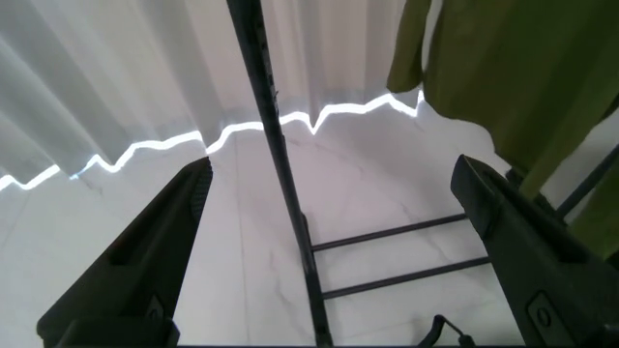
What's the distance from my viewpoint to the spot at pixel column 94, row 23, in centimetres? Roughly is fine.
Around 88 cm.
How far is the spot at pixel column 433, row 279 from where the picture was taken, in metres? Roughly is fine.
It's about 0.84 m away.
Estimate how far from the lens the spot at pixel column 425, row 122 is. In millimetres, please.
Looks like 1231 mm.
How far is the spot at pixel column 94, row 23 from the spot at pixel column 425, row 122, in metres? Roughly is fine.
Best guess: 1.14 m.
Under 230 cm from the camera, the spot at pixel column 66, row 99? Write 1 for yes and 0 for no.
1
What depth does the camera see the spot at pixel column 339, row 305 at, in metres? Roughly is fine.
It's roughly 0.82 m from the lens.
